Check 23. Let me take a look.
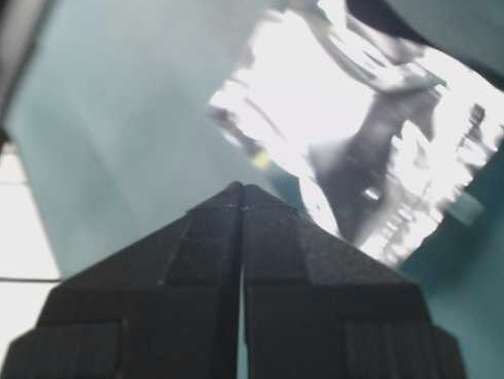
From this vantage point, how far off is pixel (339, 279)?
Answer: 92mm
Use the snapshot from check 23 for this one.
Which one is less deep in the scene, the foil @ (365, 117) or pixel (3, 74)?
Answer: the foil @ (365, 117)
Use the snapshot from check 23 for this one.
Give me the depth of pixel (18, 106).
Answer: 703mm
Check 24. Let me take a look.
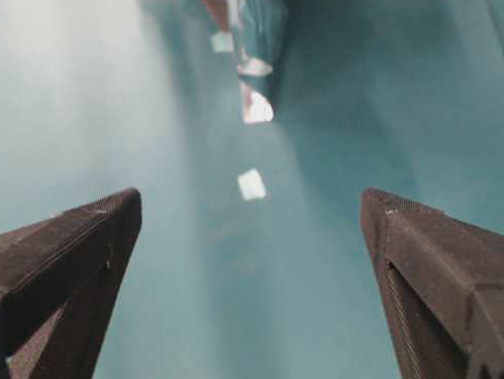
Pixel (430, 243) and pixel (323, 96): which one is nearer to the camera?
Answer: pixel (430, 243)
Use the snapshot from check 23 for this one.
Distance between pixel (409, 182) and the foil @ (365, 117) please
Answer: 44mm
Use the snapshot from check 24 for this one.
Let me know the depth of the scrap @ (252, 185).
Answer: 370mm
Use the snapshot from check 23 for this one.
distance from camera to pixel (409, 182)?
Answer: 312mm
